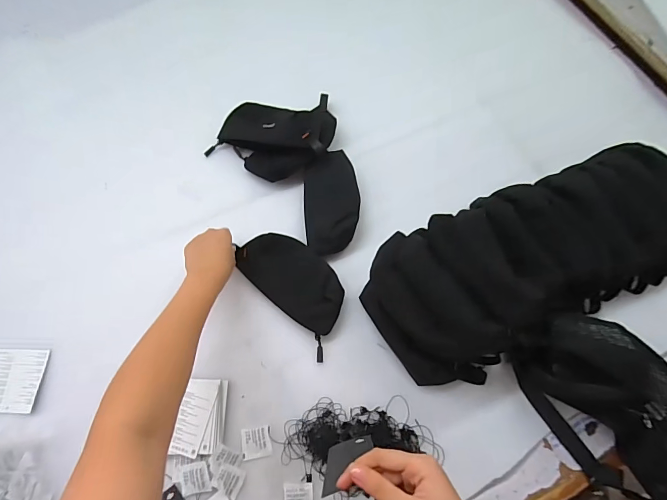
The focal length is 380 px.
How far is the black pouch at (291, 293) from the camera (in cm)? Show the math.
Edge pixels: (235, 247), (322, 349)
Real size ≈ 21.3 cm
Size in the image = √((322 − 235)² + (349 − 247)²) = 134 px
Depth = focal length × real size / size in the image = 380 × 21.3 / 134 = 60.4 cm
